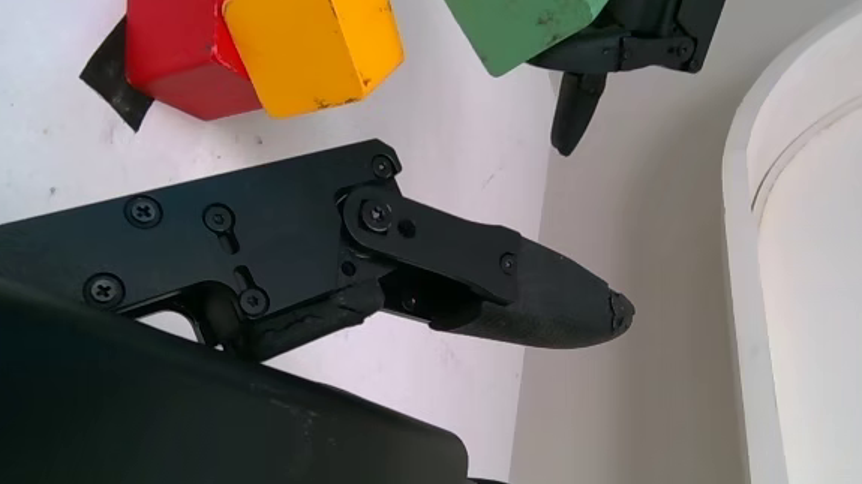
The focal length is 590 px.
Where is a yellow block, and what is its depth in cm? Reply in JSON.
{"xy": [314, 33], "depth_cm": 21.8}
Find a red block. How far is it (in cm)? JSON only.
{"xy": [185, 62], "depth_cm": 22.8}
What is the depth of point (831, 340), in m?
0.663
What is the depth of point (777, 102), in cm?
76.1
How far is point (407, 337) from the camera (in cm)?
47.1
